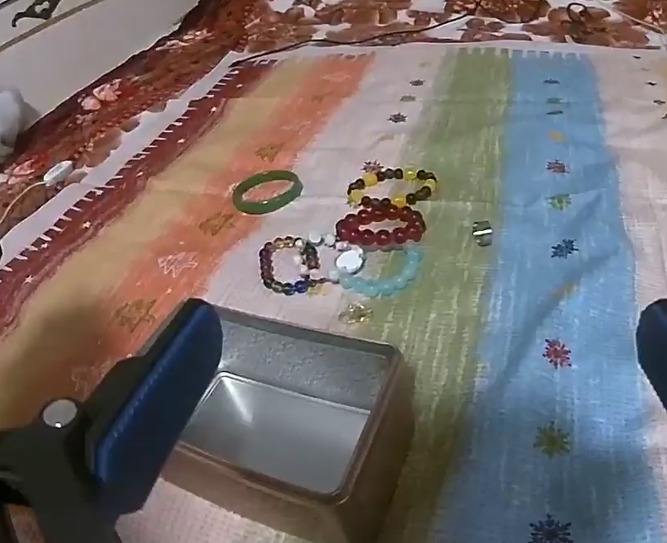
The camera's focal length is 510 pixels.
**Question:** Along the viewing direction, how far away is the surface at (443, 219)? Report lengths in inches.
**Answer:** 17.1

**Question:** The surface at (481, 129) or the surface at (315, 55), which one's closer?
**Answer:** surface at (481, 129)

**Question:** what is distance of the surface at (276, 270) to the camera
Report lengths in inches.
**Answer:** 16.7

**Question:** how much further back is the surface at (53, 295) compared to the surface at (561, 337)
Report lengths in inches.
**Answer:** 5.3

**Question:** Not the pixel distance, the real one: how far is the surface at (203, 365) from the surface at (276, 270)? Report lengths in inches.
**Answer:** 12.5

